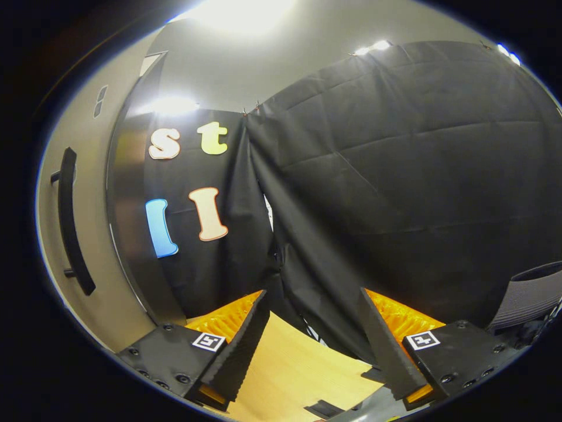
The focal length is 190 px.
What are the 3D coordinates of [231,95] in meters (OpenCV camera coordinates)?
(-0.449, -1.038, 1.203)

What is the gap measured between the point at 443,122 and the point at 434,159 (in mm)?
161

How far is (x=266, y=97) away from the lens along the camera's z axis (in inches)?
45.23

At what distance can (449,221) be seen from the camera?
399 mm

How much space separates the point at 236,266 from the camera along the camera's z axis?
101.5 cm

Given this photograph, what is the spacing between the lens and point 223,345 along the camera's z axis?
0.066 m

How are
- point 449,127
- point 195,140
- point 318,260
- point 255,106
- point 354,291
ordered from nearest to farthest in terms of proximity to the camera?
point 449,127 < point 354,291 < point 318,260 < point 195,140 < point 255,106

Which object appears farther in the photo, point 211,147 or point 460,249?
point 211,147

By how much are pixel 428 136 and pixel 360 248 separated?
1.736 feet

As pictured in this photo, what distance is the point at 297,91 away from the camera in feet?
2.732

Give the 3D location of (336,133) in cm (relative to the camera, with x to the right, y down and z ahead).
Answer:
(21.7, -36.7, 68.4)

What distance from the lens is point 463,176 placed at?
0.350 metres

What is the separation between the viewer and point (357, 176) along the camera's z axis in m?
0.636

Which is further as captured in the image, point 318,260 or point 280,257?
point 280,257

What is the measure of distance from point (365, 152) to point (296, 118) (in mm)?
446

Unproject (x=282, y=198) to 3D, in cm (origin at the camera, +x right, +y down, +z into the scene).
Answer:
(0.7, -7.0, 96.1)

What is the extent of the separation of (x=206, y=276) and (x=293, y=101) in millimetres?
1150

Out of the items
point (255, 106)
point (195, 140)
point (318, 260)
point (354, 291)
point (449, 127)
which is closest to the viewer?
point (449, 127)

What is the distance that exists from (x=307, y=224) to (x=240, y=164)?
2.082 ft

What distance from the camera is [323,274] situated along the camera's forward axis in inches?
29.94

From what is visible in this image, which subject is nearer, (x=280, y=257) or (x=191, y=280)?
(x=191, y=280)

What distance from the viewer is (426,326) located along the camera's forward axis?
6.0 centimetres

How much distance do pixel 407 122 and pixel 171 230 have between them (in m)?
1.120
